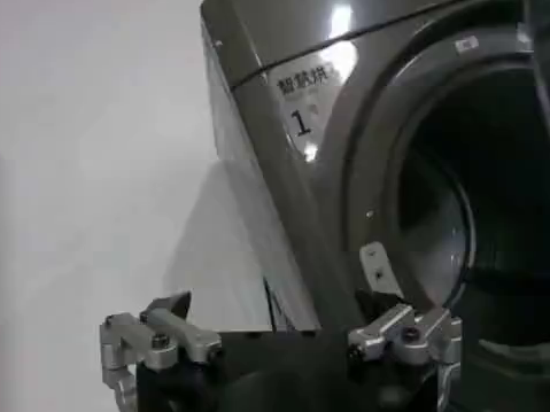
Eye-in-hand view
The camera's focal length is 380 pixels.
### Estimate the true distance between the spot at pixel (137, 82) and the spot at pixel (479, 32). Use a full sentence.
The estimated distance from the spot at pixel (479, 32) to the spot at pixel (137, 82) is 1.14 m.

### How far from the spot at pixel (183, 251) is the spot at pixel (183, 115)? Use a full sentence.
The Euclidean distance from the spot at pixel (183, 115) to the spot at pixel (183, 251) measures 0.49 m.

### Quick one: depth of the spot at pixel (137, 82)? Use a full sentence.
From the lens, the spot at pixel (137, 82) is about 1.35 m away.

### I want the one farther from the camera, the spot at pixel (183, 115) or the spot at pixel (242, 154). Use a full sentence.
From the camera's viewpoint, the farther of the spot at pixel (183, 115) and the spot at pixel (242, 154) is the spot at pixel (183, 115).

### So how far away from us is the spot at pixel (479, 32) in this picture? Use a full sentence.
Judging by eye, the spot at pixel (479, 32) is 0.54 m from the camera.

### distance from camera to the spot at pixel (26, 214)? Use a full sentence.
From the viewpoint of this photo, the spot at pixel (26, 214) is 1.23 m away.

